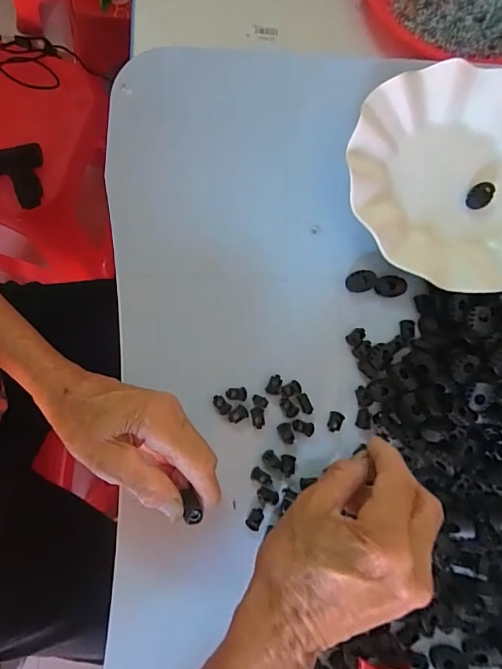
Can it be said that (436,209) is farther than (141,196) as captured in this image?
Yes

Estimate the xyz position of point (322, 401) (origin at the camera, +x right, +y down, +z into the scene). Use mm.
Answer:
(44, 45, 360)

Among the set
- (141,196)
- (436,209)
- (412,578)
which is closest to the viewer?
(412,578)

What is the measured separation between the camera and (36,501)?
0.487 meters

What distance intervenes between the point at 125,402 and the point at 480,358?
257mm

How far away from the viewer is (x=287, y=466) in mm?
353

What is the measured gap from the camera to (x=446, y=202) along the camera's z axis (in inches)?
15.23

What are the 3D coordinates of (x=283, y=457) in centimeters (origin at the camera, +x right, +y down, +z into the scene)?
(1.5, 8.6, 35.3)

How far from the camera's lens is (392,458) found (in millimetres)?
308

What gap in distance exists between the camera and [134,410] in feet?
0.899

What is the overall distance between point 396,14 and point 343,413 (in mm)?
414

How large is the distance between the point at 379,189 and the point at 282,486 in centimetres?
24.3

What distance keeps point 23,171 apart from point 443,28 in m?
0.520

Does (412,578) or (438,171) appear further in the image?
(438,171)

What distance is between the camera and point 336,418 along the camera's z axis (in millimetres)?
362

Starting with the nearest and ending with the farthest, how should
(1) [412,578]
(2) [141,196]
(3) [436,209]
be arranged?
(1) [412,578]
(2) [141,196]
(3) [436,209]

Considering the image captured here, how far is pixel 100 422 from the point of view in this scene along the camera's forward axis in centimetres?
26.8

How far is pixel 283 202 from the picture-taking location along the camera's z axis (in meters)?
0.358

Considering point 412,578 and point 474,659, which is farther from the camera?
point 474,659

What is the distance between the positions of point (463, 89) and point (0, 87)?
1.874 feet

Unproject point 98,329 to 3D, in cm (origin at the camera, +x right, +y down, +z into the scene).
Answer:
(-19.2, -1.1, 49.6)

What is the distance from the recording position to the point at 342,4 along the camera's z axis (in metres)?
0.465

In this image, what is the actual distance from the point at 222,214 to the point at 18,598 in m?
0.442
